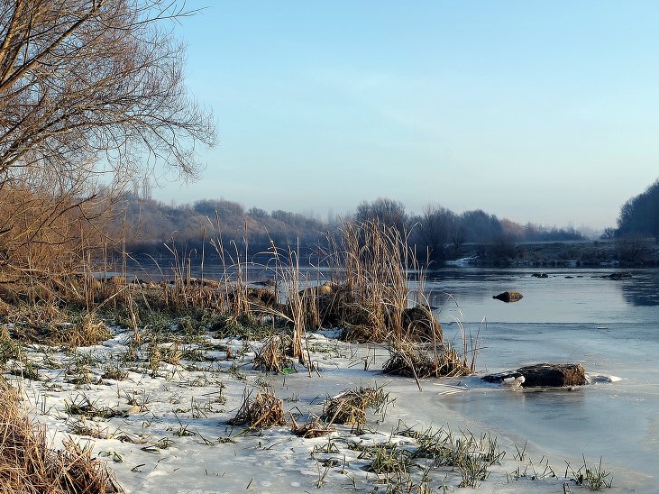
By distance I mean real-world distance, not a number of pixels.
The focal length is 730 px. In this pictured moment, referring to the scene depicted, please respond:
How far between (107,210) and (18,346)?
6.04ft

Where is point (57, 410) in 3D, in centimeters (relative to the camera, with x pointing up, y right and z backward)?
(-116, -191, -544)

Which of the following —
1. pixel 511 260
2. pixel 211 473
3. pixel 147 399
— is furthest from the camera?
pixel 511 260

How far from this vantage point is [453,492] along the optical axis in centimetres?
411

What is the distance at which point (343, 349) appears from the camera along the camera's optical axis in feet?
33.6

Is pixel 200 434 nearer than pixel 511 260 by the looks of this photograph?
Yes

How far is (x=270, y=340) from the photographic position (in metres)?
8.40

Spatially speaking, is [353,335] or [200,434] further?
[353,335]

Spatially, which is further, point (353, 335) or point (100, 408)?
point (353, 335)

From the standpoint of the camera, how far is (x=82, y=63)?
6741 mm

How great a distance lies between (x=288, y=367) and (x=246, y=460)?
3.54 metres

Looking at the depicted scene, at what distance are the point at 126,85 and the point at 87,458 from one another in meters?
4.29

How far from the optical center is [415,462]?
4636 mm

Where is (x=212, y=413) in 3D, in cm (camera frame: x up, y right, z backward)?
(-130, -91, -587)

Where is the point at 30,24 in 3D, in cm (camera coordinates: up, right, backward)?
(161, -214, -556)

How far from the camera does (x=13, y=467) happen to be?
3652 mm

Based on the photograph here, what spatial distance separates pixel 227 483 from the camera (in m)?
4.21

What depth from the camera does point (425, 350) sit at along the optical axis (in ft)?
31.0

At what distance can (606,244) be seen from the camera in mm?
70612

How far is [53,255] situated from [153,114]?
1800 mm

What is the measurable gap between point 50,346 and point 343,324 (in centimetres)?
489

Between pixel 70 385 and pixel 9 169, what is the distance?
1.86m

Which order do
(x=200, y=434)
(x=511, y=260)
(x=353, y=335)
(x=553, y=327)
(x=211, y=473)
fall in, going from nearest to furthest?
(x=211, y=473), (x=200, y=434), (x=353, y=335), (x=553, y=327), (x=511, y=260)
